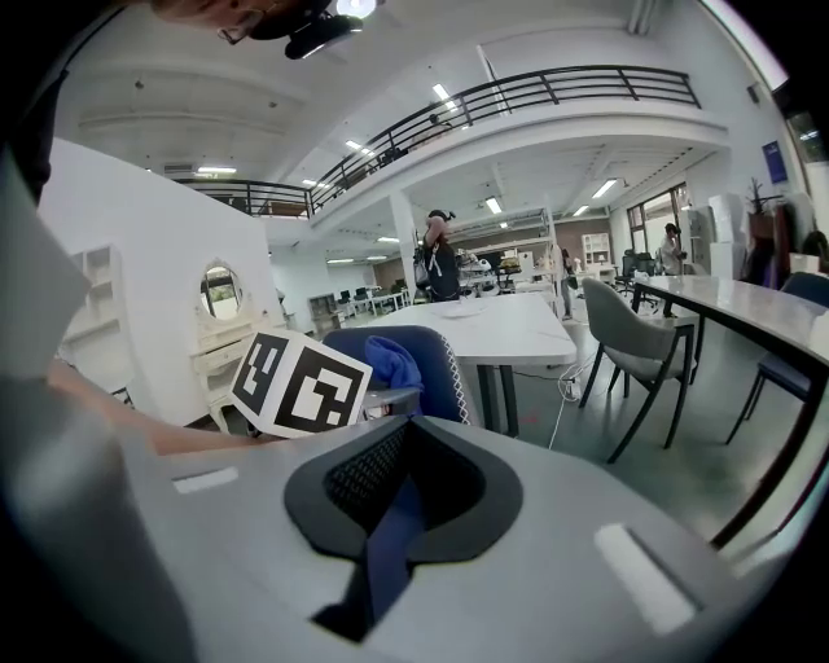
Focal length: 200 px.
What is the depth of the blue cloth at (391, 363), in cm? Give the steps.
Actual size ≈ 9.9 cm
Edges: (366, 344), (423, 388)
Size in pixels = √((423 − 366)² + (388 − 344)²) = 72 px
Distance from the camera = focal length × actual size ÷ size in pixels = 200 × 9.9 ÷ 72 = 27.5 cm
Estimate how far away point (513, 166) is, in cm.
245.1
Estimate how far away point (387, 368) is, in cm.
25.9
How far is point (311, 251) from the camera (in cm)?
519.5
